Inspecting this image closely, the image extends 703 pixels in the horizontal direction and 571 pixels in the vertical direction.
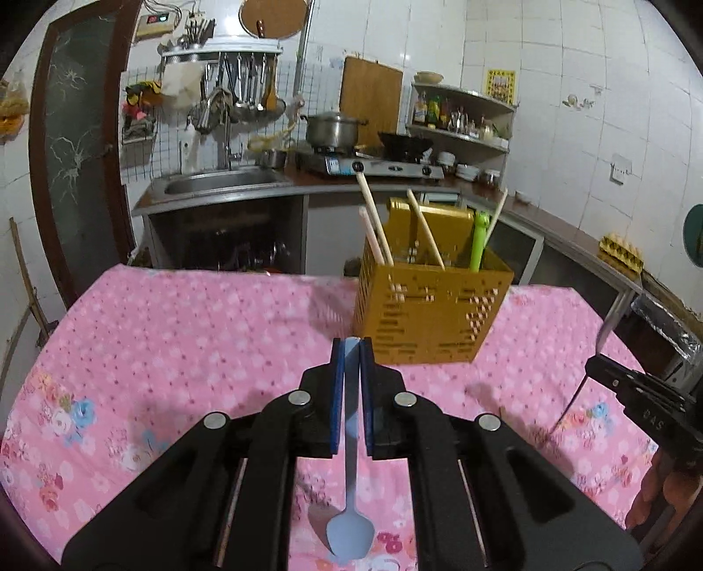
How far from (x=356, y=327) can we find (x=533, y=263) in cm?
118.3

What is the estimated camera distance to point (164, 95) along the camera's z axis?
0.75 m

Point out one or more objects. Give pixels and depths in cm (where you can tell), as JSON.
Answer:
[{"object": "yellow perforated utensil holder", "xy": [433, 314], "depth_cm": 26.7}, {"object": "pink floral tablecloth", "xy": [176, 334], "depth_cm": 28.7}, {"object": "pot", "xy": [334, 130], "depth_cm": 107.5}, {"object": "light blue spoon", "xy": [352, 538]}, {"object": "sink counter", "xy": [220, 185]}]

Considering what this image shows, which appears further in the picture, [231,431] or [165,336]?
[165,336]

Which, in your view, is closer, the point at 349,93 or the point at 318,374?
the point at 318,374

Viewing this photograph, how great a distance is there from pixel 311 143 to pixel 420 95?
1.01 metres

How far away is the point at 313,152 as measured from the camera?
1147mm

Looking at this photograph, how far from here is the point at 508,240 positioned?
122.0 cm

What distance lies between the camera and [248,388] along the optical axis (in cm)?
24.7

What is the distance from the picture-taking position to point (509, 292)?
46.7cm

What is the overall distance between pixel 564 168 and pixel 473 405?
5.872 feet

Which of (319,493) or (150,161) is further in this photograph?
(150,161)

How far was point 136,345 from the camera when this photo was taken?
254mm

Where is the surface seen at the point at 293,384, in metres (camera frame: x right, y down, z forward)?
(-0.059, 0.107, 0.261)

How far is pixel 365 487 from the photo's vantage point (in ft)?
0.58

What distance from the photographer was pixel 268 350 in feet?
0.97

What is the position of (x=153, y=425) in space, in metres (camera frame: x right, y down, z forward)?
(-0.189, 0.139, 0.179)

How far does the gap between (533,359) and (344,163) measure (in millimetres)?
977
